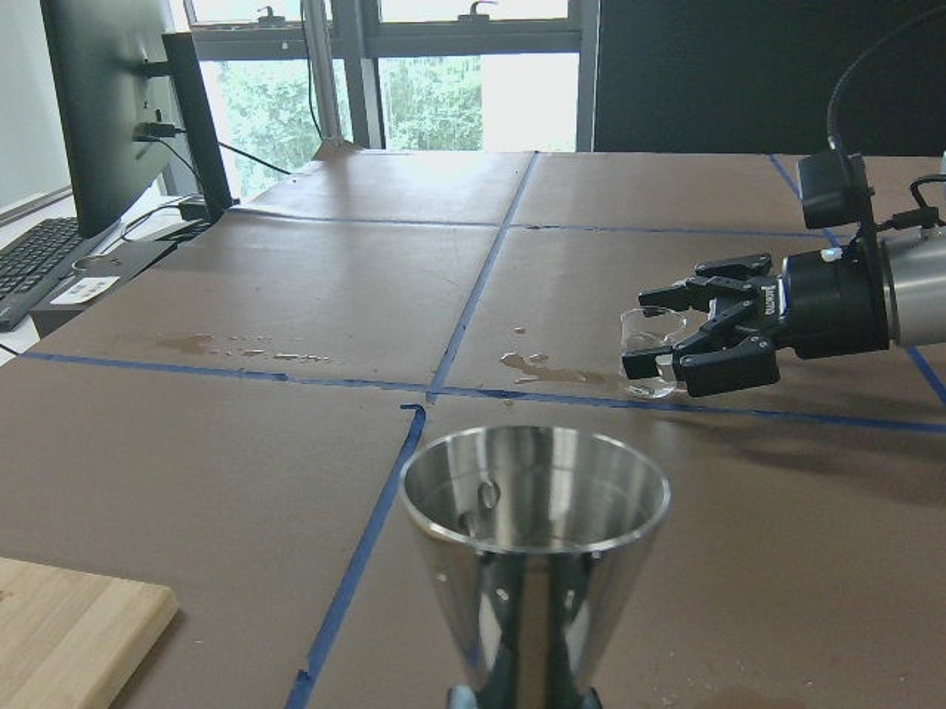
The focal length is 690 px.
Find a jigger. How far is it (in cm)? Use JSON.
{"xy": [550, 594], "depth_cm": 17.8}
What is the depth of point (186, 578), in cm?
39.9
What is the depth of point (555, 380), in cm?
57.3
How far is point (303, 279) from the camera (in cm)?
77.4
